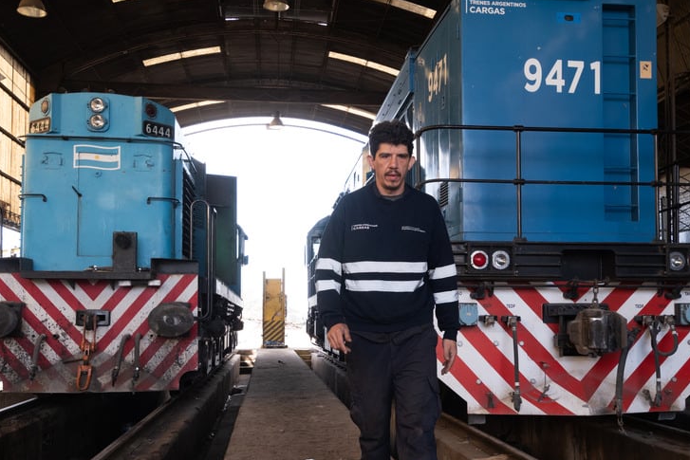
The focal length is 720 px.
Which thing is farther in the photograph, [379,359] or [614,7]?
[614,7]

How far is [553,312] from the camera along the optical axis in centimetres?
481

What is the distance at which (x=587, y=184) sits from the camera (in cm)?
495

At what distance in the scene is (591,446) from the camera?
17.6 ft

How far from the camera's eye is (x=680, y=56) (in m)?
11.1

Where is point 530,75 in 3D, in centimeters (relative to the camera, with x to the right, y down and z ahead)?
(144, -120, 562)

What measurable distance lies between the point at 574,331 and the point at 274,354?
13430 millimetres

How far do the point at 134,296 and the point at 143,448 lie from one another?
1845 millimetres

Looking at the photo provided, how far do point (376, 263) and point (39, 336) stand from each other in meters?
4.62

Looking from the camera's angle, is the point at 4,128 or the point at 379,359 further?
the point at 4,128

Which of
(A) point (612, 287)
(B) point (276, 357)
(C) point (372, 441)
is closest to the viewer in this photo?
(C) point (372, 441)

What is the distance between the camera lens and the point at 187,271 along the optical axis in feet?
22.7

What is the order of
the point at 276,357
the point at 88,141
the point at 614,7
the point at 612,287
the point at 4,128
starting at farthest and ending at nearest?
the point at 4,128
the point at 276,357
the point at 88,141
the point at 614,7
the point at 612,287

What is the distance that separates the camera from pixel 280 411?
6.97m

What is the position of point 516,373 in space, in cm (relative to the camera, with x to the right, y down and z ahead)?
(113, 94, 466)

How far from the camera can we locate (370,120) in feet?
85.8

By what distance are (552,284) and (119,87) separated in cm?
1829

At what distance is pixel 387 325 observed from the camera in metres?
3.01

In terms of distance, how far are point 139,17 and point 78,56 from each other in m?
2.44

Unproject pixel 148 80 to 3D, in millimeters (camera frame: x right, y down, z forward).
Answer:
(-6099, -4648, 23240)

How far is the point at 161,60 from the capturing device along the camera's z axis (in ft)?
72.6

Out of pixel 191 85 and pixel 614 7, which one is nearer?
pixel 614 7

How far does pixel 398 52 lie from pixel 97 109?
1378 cm
